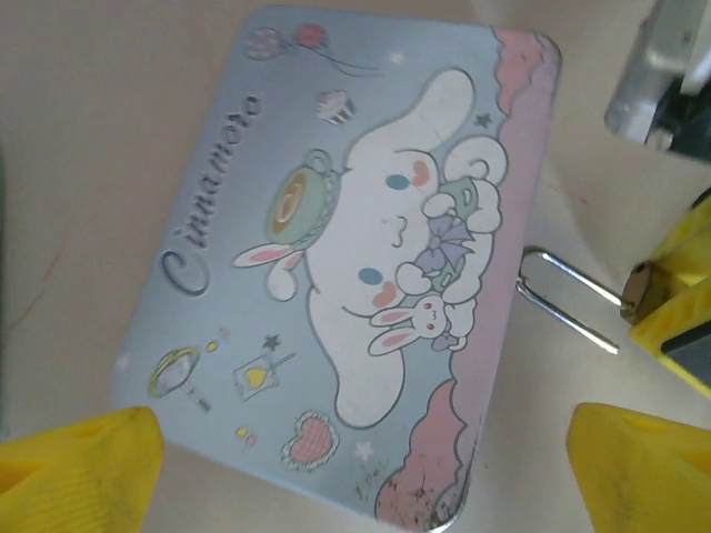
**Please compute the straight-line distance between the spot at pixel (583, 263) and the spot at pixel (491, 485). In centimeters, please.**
11.1

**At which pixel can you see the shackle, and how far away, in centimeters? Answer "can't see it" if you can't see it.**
(567, 300), 20.5 centimeters

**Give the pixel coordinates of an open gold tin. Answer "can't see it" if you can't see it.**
can't see it

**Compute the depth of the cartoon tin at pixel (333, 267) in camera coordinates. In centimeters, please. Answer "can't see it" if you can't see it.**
15.2

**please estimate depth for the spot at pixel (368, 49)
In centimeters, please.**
16.8

